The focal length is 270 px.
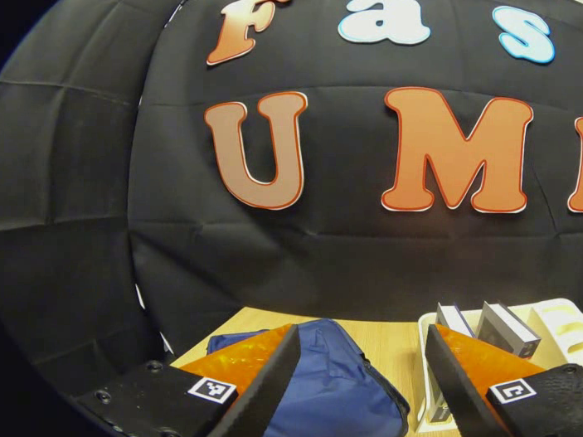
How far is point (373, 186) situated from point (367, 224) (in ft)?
0.341

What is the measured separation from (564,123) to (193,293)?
1.255 metres

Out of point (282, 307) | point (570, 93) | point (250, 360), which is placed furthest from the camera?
point (282, 307)

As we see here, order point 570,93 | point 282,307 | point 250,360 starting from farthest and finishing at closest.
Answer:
1. point 282,307
2. point 570,93
3. point 250,360

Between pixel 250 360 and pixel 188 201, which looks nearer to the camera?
pixel 250 360

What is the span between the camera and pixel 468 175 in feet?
1.568

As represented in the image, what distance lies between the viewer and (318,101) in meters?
0.555

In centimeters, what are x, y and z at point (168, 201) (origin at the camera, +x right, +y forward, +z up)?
(-37.6, 74.2, 5.0)

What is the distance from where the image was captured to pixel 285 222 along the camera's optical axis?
68.2cm

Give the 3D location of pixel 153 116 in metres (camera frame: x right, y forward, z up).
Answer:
(-0.466, 0.708, 0.345)

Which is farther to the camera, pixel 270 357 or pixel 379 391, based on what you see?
pixel 379 391

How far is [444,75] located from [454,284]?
1.994ft

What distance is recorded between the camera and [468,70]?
40.6cm

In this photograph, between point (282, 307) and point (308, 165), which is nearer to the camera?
point (308, 165)

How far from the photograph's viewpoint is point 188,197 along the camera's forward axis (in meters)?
0.739

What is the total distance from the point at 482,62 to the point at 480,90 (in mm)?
94

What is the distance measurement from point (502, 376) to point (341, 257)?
608mm

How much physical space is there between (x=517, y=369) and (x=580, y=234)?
0.786 meters

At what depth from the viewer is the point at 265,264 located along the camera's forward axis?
75.4 centimetres

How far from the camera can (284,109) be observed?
0.586 m

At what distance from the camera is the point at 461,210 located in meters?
0.520

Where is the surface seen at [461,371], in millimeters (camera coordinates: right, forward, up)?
(63, 75, -75)

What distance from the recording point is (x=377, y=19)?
1.462 ft
